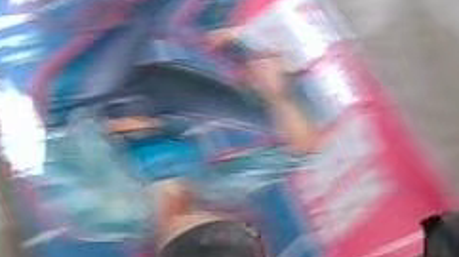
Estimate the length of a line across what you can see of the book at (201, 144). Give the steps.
Actual size ≈ 15.0 cm
Edge pixels: (10, 187), (391, 103)
Size in pixels = √((391 - 10)² + (187 - 103)²) = 390 px
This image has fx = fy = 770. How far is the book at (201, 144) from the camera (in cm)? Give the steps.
Distance from the camera = focal length · actual size / size in pixels = 770 · 15.0 / 390 = 29.6 cm
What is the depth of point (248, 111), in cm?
30.6
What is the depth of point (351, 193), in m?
0.281
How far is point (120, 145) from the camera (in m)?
0.298
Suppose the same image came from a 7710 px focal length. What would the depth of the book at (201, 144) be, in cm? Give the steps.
Distance from the camera = focal length · actual size / size in pixels = 7710 · 15.0 / 390 = 296.5 cm
